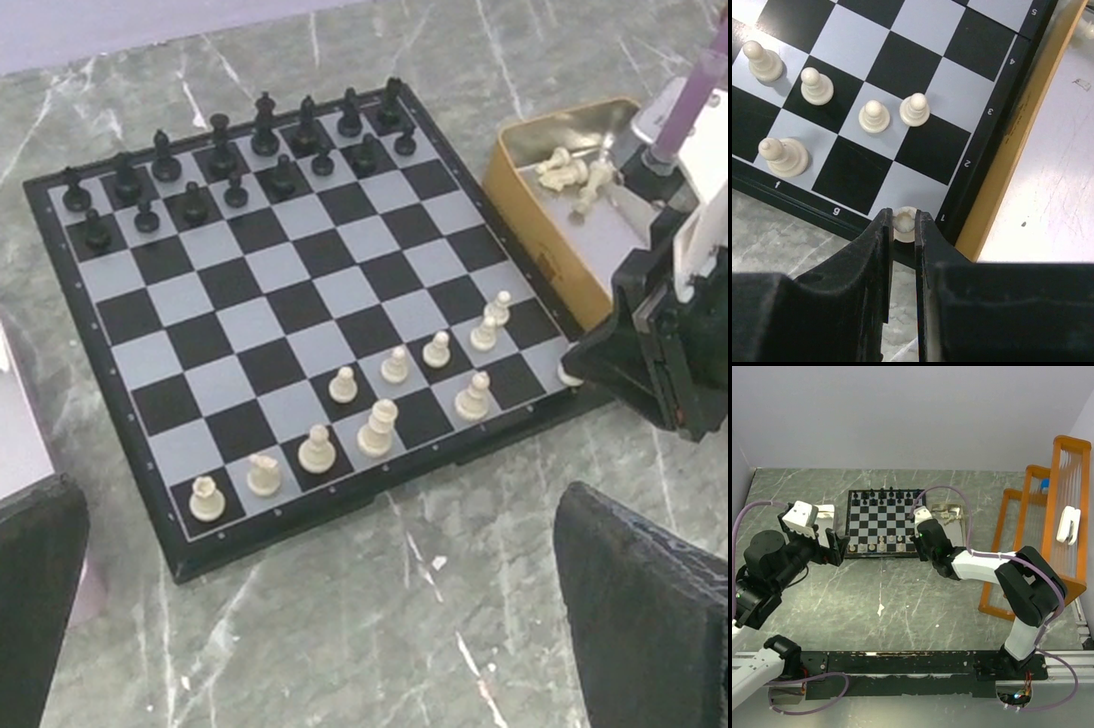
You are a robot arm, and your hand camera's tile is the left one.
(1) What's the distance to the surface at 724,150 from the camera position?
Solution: approximately 13 inches
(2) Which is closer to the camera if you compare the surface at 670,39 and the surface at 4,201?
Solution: the surface at 4,201
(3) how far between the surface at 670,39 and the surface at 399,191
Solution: approximately 13 inches
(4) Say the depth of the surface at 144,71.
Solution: approximately 24 inches
